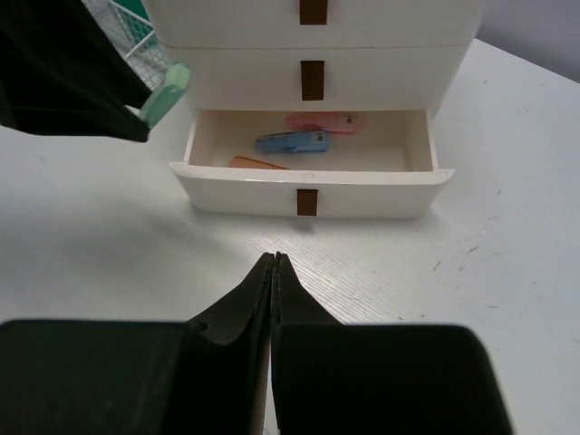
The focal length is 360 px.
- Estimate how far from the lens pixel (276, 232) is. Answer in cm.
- 38.7 cm.
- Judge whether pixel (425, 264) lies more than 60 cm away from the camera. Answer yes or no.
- No.
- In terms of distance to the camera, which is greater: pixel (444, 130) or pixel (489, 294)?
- Pixel (444, 130).
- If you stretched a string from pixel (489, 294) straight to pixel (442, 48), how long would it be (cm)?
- 23.6 cm.
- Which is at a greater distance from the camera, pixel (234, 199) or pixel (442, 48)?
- Pixel (234, 199).
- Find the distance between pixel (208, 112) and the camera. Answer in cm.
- 39.3 cm.
